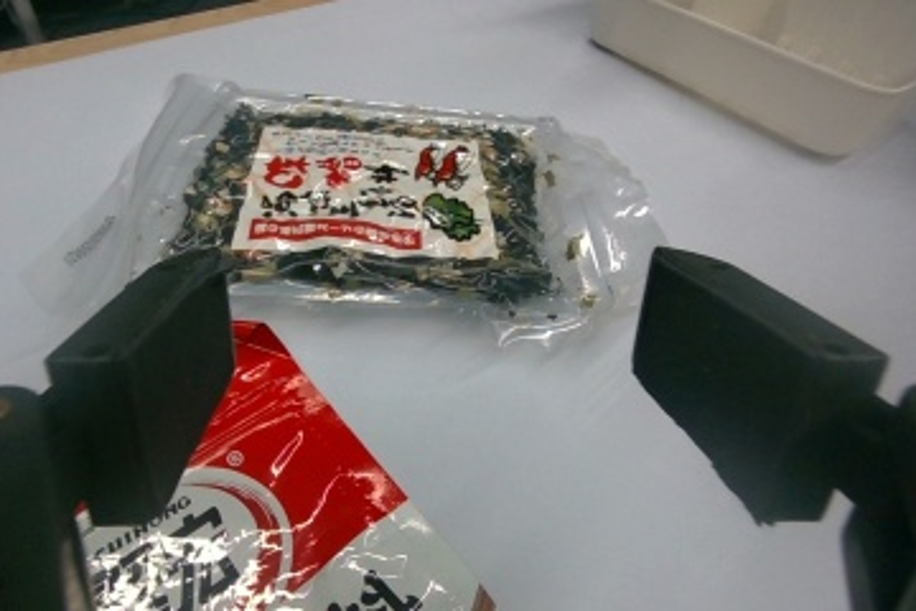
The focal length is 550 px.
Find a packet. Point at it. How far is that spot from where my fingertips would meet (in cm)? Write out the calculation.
Where the fingertips would meet: pixel (423, 282), depth: about 10.8 cm
Packet: pixel (370, 202), depth: about 26.6 cm
Forward = object depth - fingertip depth = 26.6 - 10.8 = 15.8 cm
Right of the fingertips: about -1.9 cm
Down from the fingertips: about -4.5 cm
Total distance = sqrt(forward^2 + right^2 + down^2) = sqrt(15.8^2 + (-1.9)^2 + (-4.5)^2) = 16.5 cm
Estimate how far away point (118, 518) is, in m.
0.076
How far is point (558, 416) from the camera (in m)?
0.218
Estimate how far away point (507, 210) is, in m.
0.276
